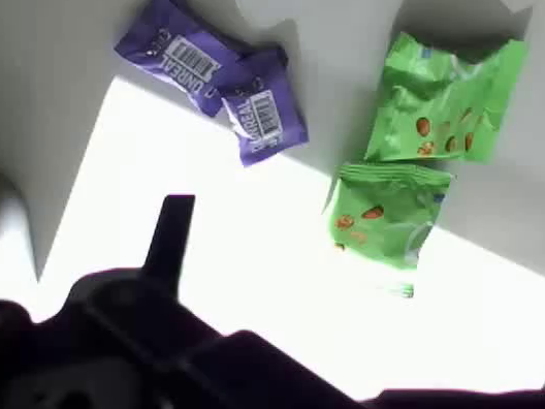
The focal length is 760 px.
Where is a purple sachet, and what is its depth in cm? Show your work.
Pixel: (171, 45)
Edges: (137, 17), (219, 73)
Span in the image = sqrt((219 - 137)^2 + (73 - 17)^2) = 99 px
True span: about 5.7 cm
Depth = focal length * true span / span in the image = 760 * 5.7 / 99 = 43.8 cm
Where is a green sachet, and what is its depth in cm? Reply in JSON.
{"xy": [446, 95], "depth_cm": 47.3}
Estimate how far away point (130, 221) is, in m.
0.48
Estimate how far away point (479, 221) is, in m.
0.55
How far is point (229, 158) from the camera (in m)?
0.48
